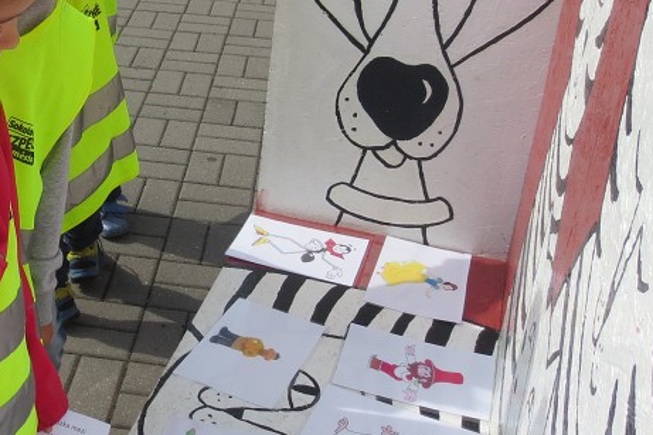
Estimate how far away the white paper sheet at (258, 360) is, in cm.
251.0
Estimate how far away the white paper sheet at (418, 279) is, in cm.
275.6
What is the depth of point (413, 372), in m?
2.430
